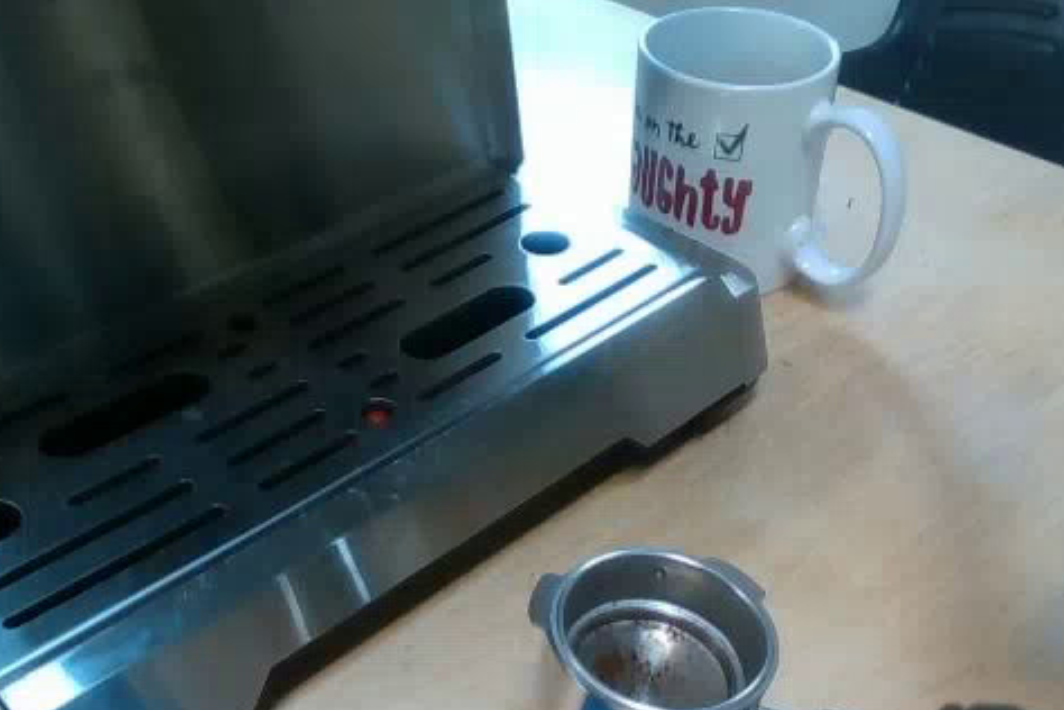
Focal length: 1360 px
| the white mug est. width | 4.3 in |
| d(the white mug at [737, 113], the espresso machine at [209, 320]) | 8.5 in |
